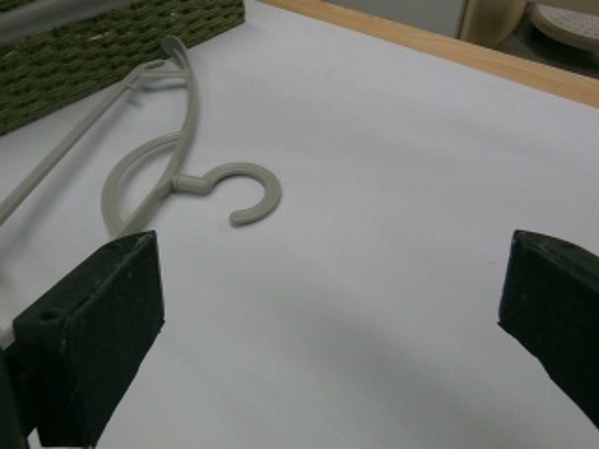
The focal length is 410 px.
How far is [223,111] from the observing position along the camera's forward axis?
38.8 cm

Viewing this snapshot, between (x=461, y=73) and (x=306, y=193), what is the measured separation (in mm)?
232

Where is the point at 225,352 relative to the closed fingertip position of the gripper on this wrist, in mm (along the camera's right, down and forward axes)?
(-49, 65, 113)

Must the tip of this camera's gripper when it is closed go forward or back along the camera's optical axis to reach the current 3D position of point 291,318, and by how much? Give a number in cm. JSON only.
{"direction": "forward", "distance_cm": 12.6}

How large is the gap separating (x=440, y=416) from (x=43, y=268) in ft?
0.852

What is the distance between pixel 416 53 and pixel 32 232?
407mm

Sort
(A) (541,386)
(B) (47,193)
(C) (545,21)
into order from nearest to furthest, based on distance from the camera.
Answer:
(A) (541,386)
(B) (47,193)
(C) (545,21)

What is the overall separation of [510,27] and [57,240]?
196.3cm

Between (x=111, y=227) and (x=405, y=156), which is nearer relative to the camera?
(x=111, y=227)

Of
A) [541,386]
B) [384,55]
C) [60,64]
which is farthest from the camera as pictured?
[384,55]

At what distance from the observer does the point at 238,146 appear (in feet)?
1.148

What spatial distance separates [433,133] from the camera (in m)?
0.349

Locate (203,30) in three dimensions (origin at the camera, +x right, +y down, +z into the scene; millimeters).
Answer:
(-115, -232, 483)

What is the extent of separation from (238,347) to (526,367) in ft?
0.504

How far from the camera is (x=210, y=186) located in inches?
12.13

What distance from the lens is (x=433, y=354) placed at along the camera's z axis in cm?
22.0

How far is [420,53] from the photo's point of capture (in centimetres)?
44.6

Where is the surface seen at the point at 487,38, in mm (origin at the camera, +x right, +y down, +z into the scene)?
(729, -722, 1575)

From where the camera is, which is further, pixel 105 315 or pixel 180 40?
pixel 180 40

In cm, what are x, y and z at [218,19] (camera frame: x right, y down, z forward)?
(-9.9, -24.9, 49.1)

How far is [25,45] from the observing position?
0.357 meters

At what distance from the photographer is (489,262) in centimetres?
25.8

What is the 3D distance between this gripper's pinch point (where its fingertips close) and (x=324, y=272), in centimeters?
14.9

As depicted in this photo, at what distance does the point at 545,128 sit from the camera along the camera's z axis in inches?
13.66

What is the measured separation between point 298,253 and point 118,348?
0.200 meters

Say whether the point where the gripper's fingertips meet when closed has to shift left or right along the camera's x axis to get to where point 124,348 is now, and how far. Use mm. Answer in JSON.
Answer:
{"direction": "left", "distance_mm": 40}

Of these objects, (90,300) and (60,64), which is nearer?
(90,300)
